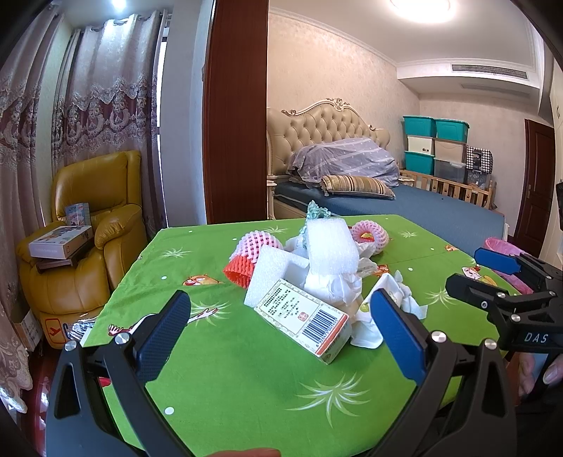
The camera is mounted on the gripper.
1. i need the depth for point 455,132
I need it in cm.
221.0 centimeters
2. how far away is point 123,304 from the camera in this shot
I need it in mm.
284 millimeters
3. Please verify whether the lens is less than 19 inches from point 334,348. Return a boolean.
True
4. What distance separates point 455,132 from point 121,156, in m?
4.047 meters
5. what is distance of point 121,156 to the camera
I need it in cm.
124.4 centimeters
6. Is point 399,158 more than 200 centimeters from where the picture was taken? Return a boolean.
True
